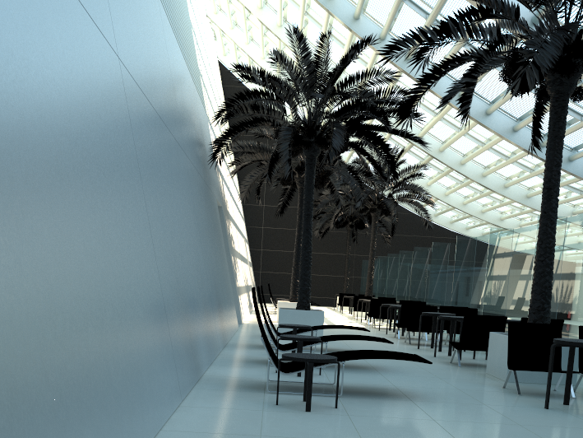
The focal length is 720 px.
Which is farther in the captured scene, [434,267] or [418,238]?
[418,238]

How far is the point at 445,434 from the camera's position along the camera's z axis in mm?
6004

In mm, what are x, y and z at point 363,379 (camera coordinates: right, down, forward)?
(978, 2111, 9437)

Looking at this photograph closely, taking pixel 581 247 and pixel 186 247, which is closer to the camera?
pixel 186 247

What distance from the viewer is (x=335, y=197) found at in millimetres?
24010

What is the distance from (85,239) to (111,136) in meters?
1.73

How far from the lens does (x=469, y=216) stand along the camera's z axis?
37104 mm

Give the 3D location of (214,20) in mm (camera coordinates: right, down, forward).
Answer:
(-3545, -8799, 35246)

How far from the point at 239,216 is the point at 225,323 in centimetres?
1973

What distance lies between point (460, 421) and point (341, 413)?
44.8 inches

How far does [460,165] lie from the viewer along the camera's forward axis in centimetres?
2878

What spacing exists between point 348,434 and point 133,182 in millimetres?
2911

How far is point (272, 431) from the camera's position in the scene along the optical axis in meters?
5.72

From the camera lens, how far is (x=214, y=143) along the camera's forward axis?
17325mm

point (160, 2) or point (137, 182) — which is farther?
point (160, 2)

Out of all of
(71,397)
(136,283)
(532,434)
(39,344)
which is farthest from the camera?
(532,434)

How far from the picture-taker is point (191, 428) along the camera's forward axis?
5.62 meters

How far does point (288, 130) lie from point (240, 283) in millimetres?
8595

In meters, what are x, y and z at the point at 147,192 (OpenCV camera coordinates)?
(-1.42, -0.26, 7.26)

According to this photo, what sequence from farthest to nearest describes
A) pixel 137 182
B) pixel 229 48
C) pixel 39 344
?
pixel 229 48 > pixel 137 182 > pixel 39 344

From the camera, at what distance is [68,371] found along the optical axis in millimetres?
3487

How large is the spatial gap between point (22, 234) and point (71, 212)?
95 centimetres

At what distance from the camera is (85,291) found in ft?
13.6
